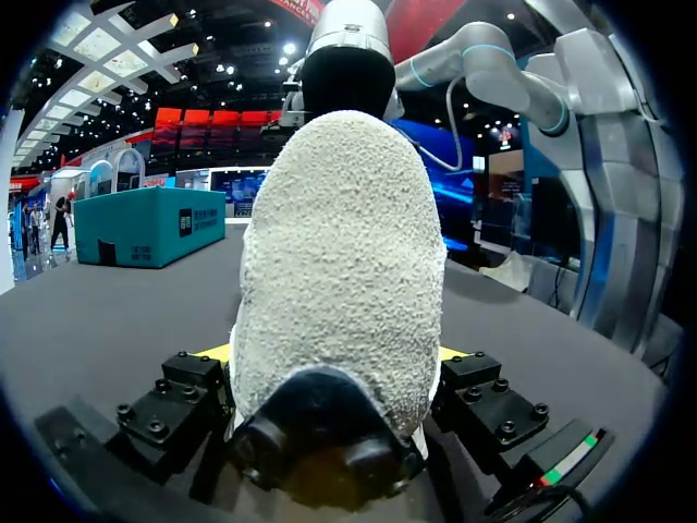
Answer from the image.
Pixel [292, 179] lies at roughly 62 millimeters from the camera.
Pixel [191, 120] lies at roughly 4173 millimeters from the camera.
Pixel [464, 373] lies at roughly 65 millimeters from the camera.
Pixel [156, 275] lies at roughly 281 millimeters from the camera.
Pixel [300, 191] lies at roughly 62 millimeters from the camera.
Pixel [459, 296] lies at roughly 284 millimeters from the camera.
